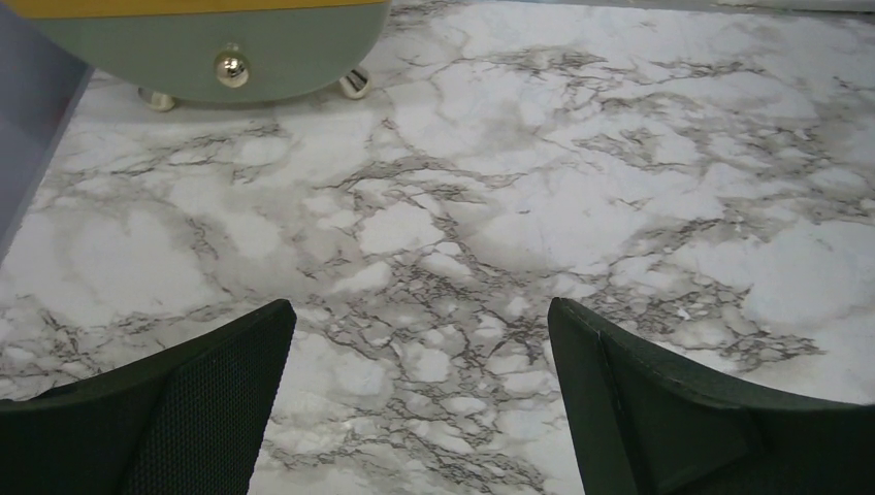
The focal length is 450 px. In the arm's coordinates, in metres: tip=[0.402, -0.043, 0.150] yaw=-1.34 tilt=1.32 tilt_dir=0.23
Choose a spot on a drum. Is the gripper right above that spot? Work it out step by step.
Drum: at (201, 51)
Where the gripper would land: (424, 381)
Error right in the image ≈ -0.148 m
Error up in the image ≈ 0.197 m
Image right, in the arm's axes = (cos(yaw), sin(yaw)) = (cos(-1.34), sin(-1.34)) = (0.229, -0.973)
Image up, in the arm's axes = (-sin(yaw), cos(yaw)) = (0.973, 0.229)
Move = error right × image right + error up × image up = -0.148 × (0.229, -0.973) + 0.197 × (0.973, 0.229) = (0.158, 0.189) m
Goal = tip + move = (0.402, -0.043) + (0.158, 0.189) = (0.560, 0.146) m
Length of the move = √(0.158² + 0.189²) = 0.246 m
Lined up (within 0.02 m)? 0.246 ≥ 0.02, so no
